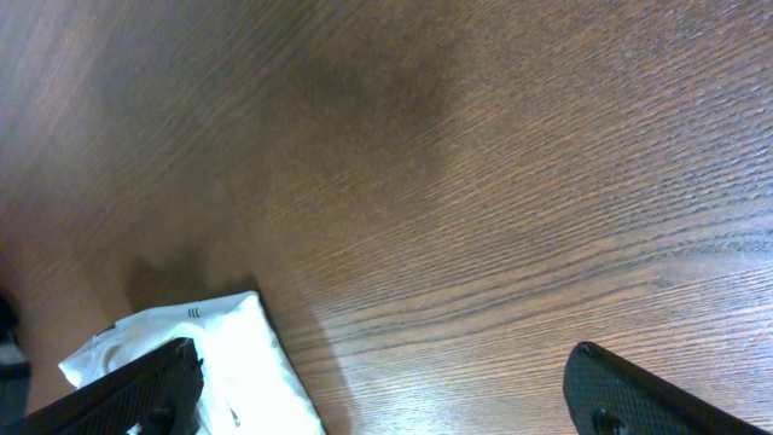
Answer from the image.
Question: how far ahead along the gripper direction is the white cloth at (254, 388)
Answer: approximately 118 mm

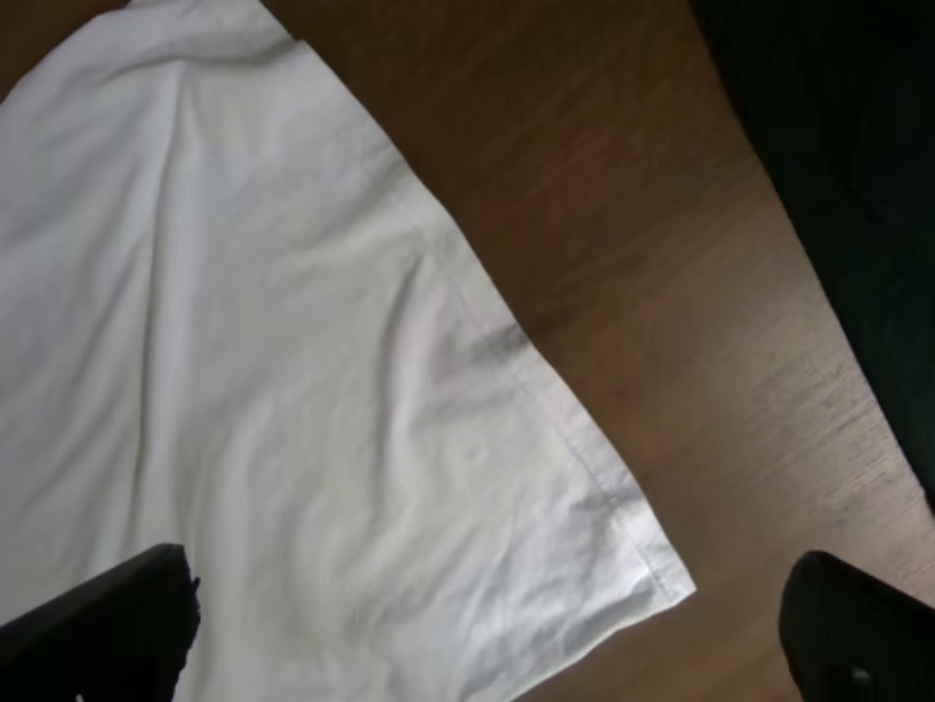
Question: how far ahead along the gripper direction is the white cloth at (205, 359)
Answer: approximately 250 mm

